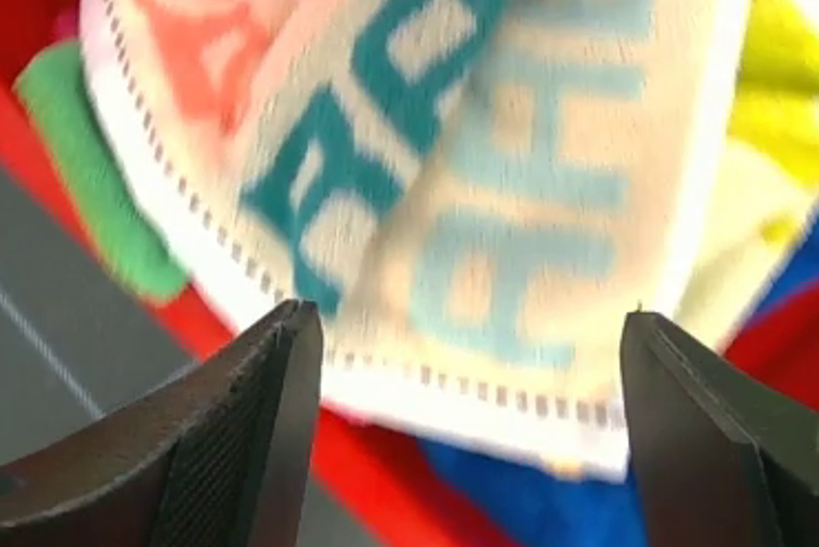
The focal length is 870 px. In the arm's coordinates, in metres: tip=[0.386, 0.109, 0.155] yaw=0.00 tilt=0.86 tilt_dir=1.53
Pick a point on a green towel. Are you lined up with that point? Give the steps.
Green towel: at (52, 91)
Going straight down, the gripper lands at: (460, 304)
Gap right in the picture: about -0.094 m
Gap up in the picture: about 0.049 m
Picture right, in the arm's axes = (cos(yaw), sin(yaw)) = (cos(0.00), sin(0.00)) = (1.000, 0.000)
Picture up, in the arm's axes = (-sin(yaw), cos(yaw)) = (0.000, 1.000)
Move = gap right * picture right + gap up * picture up = -0.094 * (1.000, 0.000) + 0.049 * (0.000, 1.000) = (-0.094, 0.049) m
Target = tip + move = (0.386, 0.109) + (-0.094, 0.049) = (0.292, 0.158) m
Length of the move = sqrt((-0.094)^2 + 0.049^2) = 0.106 m
Lined up (within 0.02 m)? 0.106 >= 0.02, so no
